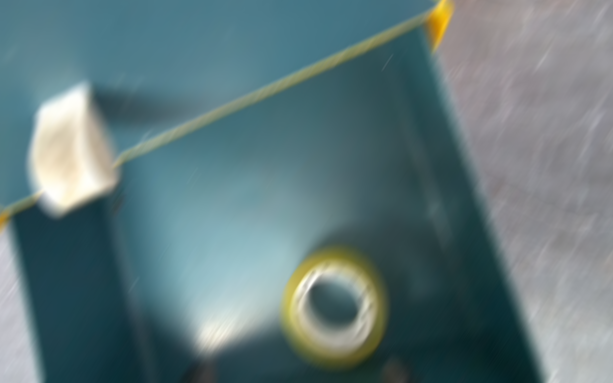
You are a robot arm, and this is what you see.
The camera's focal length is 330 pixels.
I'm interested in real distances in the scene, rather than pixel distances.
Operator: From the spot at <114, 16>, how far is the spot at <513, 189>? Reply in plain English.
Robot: Around 16.6cm.
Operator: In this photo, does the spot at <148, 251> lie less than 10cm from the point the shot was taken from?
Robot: No.
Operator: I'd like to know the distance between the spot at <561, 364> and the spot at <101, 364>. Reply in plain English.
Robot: Estimated: 21.3cm.
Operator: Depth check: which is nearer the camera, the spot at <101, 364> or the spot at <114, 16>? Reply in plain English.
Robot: The spot at <114, 16> is nearer.
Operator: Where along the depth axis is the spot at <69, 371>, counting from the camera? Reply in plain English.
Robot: Its depth is about 13.8cm.
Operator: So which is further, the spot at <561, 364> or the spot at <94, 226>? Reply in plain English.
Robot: The spot at <94, 226> is more distant.
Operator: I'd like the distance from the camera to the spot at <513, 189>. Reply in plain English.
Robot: Roughly 15.7cm from the viewpoint.
